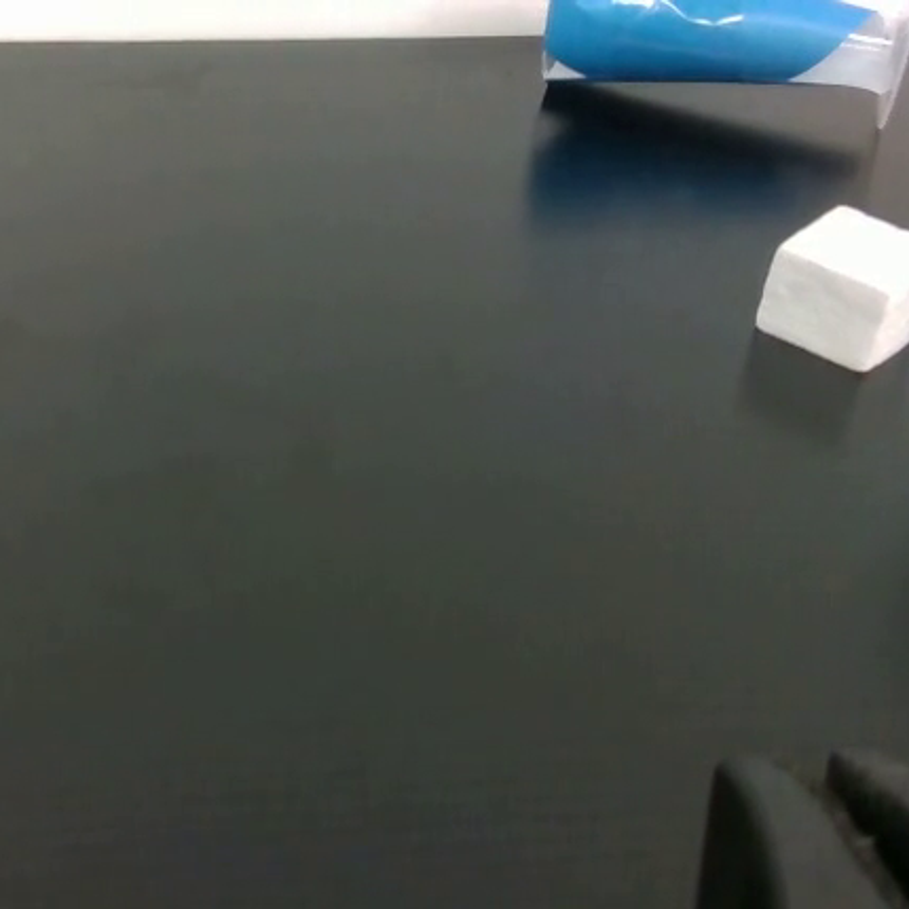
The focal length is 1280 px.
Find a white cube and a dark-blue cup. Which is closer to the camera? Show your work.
White cube: pixel (850, 286), depth ~ 35.8 cm
Dark-blue cup: pixel (709, 34), depth ~ 49.5 cm
Comparison: 35.8 < 49.5
Answer: white cube
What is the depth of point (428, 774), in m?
0.250
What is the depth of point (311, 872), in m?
0.232
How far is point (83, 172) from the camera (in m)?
0.469
